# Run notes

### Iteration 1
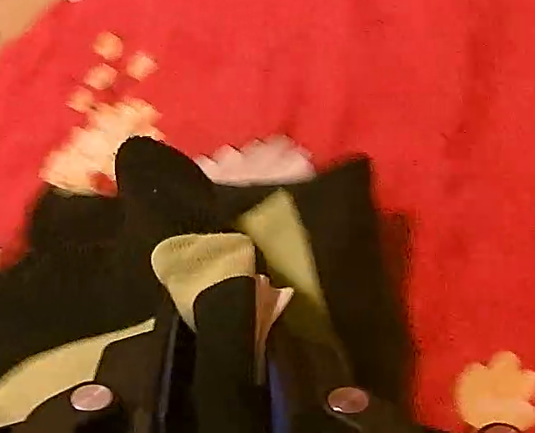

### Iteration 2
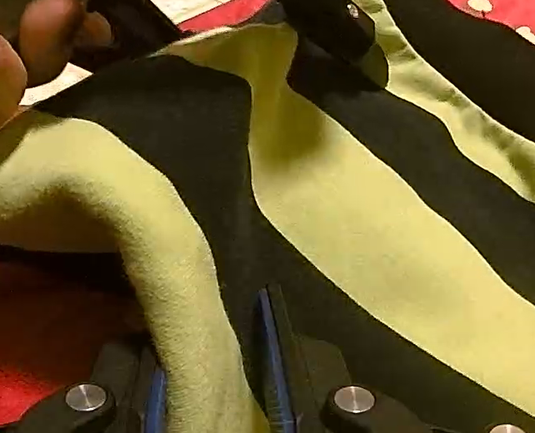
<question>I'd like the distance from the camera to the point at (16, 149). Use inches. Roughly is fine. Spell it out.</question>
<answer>Four inches</answer>
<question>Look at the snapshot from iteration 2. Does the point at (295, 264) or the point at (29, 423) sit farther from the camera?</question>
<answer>The point at (295, 264)</answer>
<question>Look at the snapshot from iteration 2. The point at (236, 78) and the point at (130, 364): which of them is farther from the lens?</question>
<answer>The point at (236, 78)</answer>
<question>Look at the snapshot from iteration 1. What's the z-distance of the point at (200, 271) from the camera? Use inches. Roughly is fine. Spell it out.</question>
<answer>Five inches</answer>
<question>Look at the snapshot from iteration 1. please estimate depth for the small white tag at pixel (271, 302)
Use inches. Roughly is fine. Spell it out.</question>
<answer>Five inches</answer>
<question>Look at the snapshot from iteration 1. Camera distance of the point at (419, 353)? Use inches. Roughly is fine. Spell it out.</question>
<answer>Five inches</answer>
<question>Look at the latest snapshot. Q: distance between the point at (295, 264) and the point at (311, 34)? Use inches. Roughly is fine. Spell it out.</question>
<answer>Three inches</answer>
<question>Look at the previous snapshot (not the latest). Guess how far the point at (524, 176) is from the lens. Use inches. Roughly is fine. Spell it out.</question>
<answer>Five inches</answer>
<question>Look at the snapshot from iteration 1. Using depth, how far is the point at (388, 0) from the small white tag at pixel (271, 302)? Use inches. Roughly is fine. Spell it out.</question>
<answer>Six inches</answer>
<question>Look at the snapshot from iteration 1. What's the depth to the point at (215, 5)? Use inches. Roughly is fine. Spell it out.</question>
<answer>Ten inches</answer>
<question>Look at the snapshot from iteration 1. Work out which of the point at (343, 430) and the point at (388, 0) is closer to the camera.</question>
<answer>The point at (343, 430)</answer>
